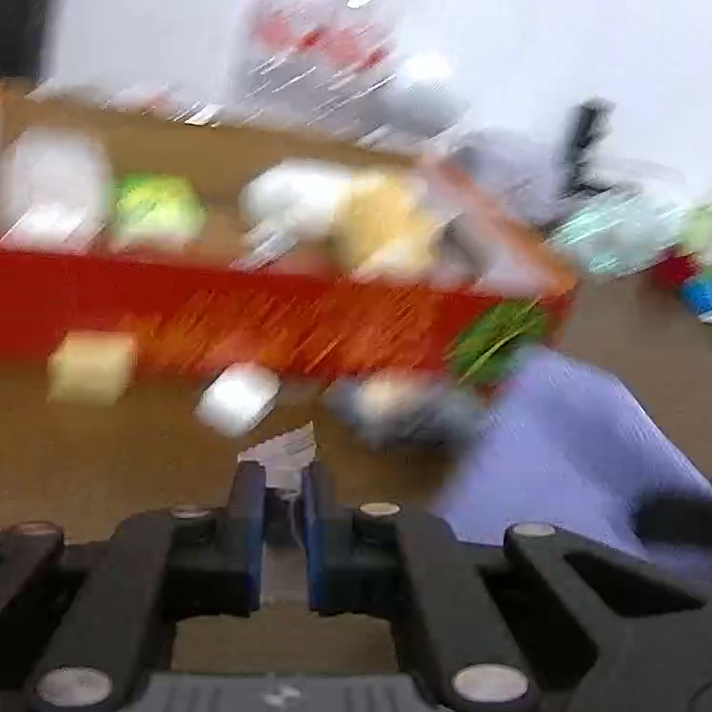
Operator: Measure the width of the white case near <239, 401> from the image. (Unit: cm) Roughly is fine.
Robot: 3 cm
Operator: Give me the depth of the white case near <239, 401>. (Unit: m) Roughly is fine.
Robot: 0.31 m
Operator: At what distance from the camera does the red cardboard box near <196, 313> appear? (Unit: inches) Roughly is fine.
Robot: 12 in
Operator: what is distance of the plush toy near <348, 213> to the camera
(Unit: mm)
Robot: 461 mm
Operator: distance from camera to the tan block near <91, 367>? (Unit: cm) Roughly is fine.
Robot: 29 cm
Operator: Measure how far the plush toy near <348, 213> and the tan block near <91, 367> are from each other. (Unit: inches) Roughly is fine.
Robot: 9 in
